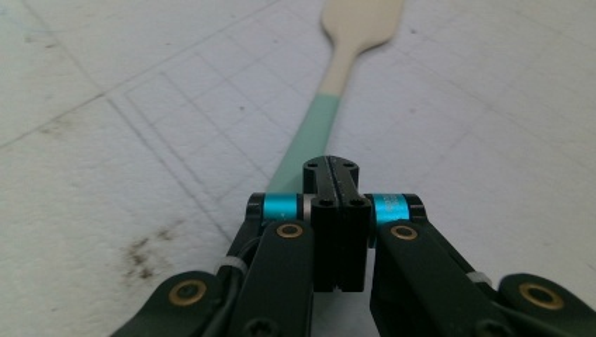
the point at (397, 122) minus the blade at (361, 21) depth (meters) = -0.035
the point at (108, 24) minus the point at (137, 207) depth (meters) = 0.051
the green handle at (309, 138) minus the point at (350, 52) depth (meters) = -0.027
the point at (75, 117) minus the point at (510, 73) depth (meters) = -0.022
